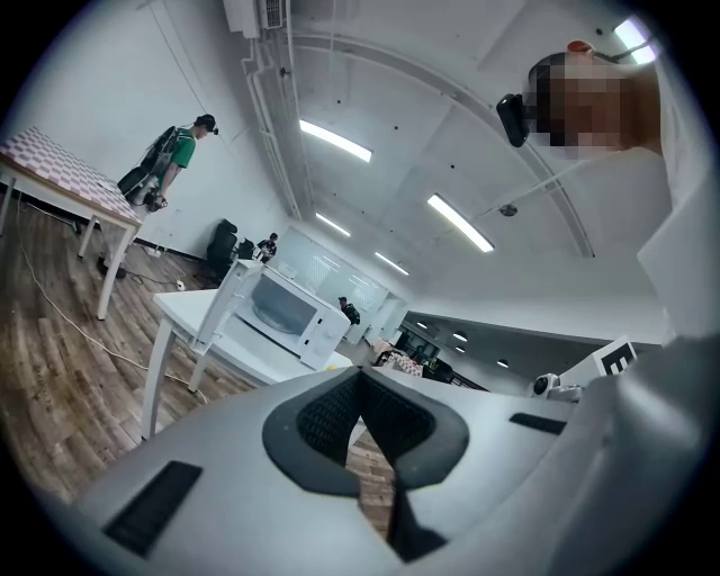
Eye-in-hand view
quick check: point <327, 244> or the microwave at <290, 312> closer to cam?
A. the microwave at <290, 312> B. point <327, 244>
=> A
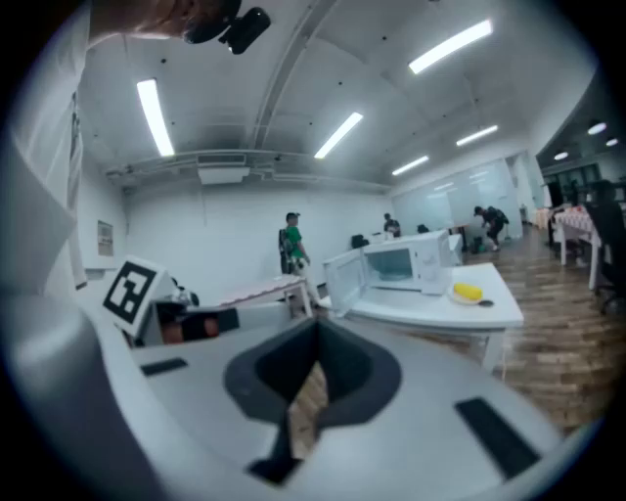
quick check: point <402, 169> or the microwave at <406, 264> closer to cam?
A. the microwave at <406, 264> B. point <402, 169>
=> A
